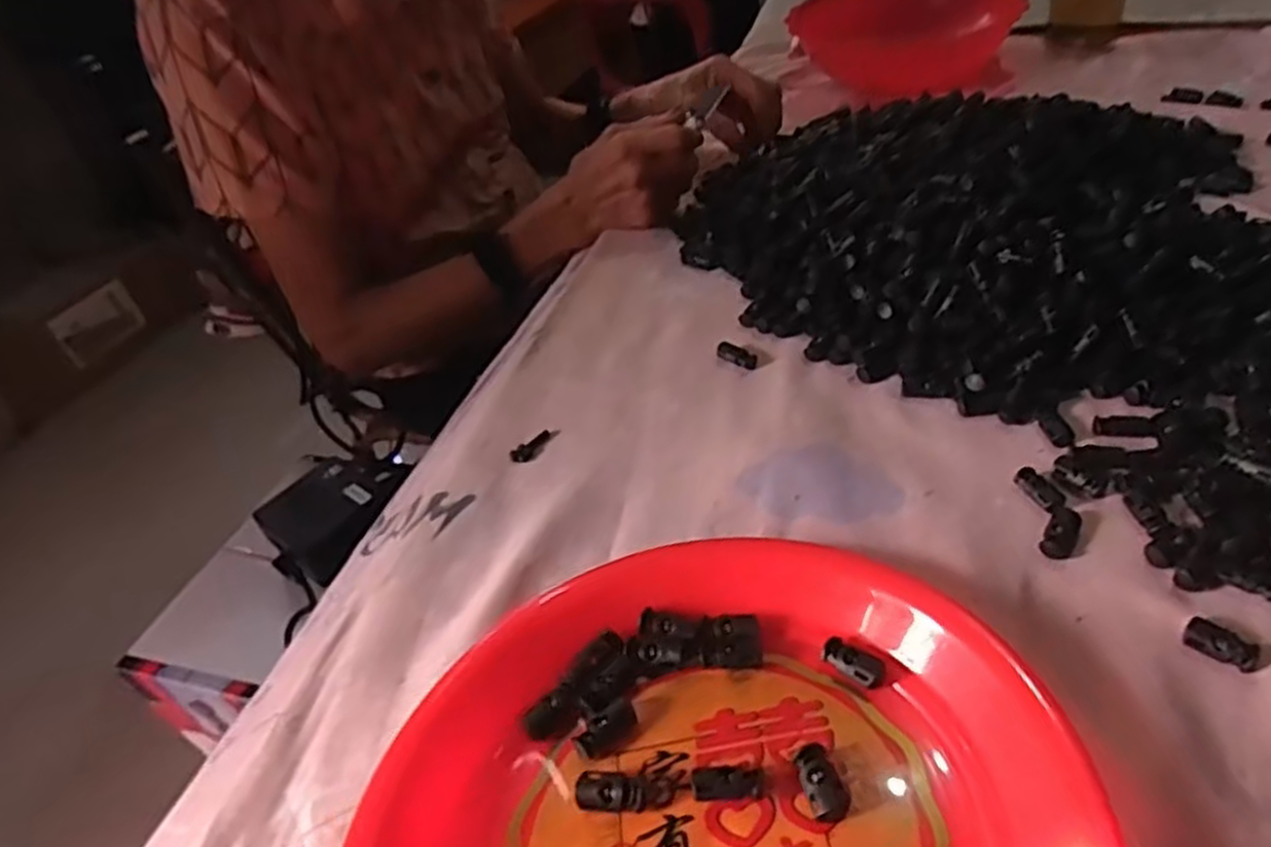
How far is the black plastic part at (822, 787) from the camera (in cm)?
30.4
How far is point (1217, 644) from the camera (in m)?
0.342
